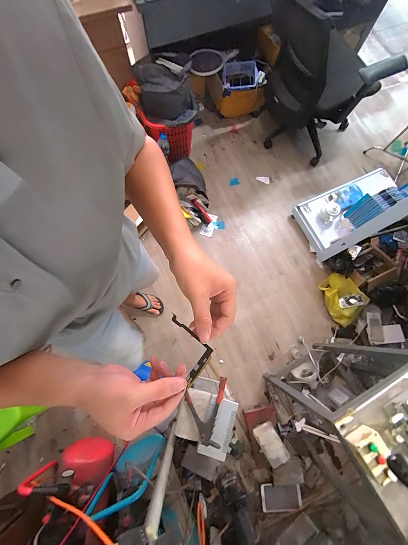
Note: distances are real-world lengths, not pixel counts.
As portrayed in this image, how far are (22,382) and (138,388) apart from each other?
0.167 m

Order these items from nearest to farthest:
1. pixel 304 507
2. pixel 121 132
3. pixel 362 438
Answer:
1. pixel 121 132
2. pixel 362 438
3. pixel 304 507

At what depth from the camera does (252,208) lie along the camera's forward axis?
1578 millimetres

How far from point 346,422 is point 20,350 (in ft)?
2.541

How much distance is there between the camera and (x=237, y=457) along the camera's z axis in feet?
3.878

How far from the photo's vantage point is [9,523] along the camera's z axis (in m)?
0.969

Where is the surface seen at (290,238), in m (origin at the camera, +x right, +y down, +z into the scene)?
(0.595, -0.233, 1.547)

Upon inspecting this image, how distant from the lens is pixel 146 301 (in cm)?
138.8

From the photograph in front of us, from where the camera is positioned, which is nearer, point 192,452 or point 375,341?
point 192,452

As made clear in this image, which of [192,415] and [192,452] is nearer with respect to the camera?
[192,415]

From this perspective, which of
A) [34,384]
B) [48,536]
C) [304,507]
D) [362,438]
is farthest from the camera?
[304,507]

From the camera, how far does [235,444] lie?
47.94 inches

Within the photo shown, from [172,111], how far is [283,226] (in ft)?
3.263

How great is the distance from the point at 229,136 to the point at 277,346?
1494 millimetres

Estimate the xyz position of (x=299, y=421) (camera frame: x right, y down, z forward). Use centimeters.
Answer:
(47.9, 74.8, 113.6)

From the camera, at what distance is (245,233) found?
1553 mm

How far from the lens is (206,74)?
5.174 feet

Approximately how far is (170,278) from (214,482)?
1110 millimetres

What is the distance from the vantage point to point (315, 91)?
1.272 metres

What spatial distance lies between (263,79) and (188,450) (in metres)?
2.351

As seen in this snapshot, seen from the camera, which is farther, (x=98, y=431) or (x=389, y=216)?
(x=98, y=431)

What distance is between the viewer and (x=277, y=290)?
4.845ft

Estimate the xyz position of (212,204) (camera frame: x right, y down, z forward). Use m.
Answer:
(0.058, -0.471, 1.575)
